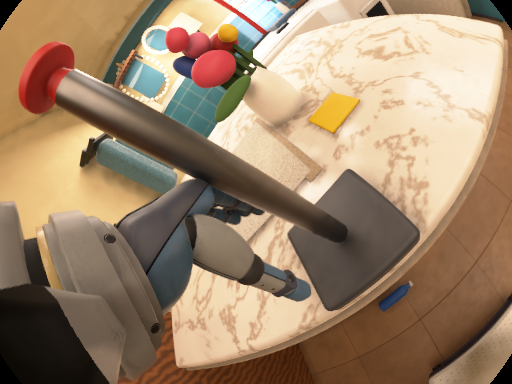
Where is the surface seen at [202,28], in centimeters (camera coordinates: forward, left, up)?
(157.5, 67.4, 206.1)

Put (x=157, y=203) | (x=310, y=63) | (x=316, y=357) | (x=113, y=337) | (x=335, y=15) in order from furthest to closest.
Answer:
(x=335, y=15) > (x=316, y=357) > (x=310, y=63) > (x=157, y=203) > (x=113, y=337)

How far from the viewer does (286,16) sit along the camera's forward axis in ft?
3.70

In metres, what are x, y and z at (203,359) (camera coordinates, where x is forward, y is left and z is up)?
(0.365, 0.157, -0.500)

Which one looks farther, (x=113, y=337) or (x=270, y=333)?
(x=270, y=333)

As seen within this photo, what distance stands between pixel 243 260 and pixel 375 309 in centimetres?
114.9

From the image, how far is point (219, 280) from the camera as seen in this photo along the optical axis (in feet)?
1.56

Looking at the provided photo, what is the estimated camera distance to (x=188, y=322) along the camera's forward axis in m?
0.51

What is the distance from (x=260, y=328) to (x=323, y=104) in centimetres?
54.6

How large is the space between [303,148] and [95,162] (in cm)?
162.3

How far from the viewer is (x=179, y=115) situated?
2.13 m

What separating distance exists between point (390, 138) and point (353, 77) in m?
0.25

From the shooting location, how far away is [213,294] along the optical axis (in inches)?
18.42

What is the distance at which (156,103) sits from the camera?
1909mm

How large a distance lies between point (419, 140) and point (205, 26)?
8.491ft

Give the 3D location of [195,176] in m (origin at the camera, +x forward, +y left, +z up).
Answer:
(0.114, 0.039, 0.010)

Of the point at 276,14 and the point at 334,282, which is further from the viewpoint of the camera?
the point at 276,14

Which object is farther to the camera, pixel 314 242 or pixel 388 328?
pixel 388 328

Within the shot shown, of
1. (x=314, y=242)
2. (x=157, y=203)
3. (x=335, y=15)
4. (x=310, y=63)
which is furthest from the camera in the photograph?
(x=335, y=15)

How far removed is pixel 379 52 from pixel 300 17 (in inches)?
42.53

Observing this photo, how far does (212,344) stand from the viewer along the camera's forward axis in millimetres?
372

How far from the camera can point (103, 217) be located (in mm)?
873

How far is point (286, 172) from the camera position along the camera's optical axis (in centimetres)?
43.1
